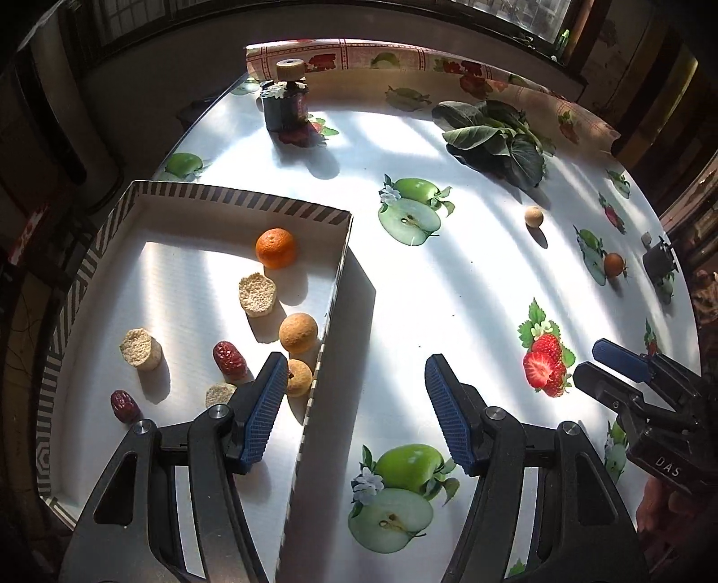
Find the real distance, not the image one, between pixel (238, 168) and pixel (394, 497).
34.1 cm.
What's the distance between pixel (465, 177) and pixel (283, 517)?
37.2 cm.
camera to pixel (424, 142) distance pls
31.0 cm.
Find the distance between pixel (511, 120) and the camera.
35.0 cm.
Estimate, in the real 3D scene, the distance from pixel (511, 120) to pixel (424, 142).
21.1 cm.
